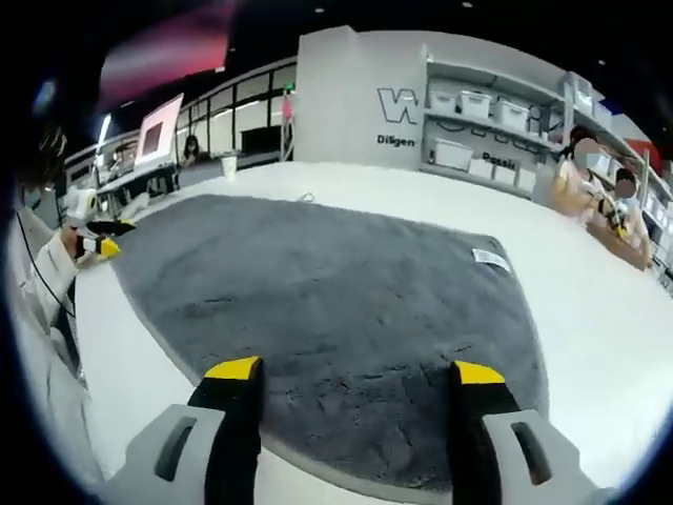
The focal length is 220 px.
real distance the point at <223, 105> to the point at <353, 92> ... 3.22 meters
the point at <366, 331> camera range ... 0.15 meters
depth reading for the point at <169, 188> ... 0.65 meters
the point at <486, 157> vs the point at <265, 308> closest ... the point at <265, 308>
